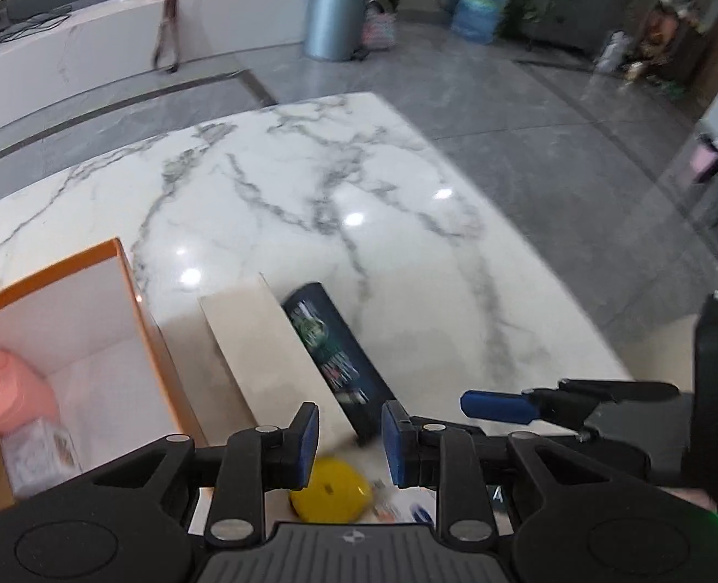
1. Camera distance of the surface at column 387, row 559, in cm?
5.2 cm
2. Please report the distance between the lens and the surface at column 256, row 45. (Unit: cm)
148.3 cm
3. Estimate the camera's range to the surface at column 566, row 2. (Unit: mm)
1956 mm
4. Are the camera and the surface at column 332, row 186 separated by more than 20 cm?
yes
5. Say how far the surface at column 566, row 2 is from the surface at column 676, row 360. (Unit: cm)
270.0 cm
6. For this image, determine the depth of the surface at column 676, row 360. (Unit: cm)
47.8 cm
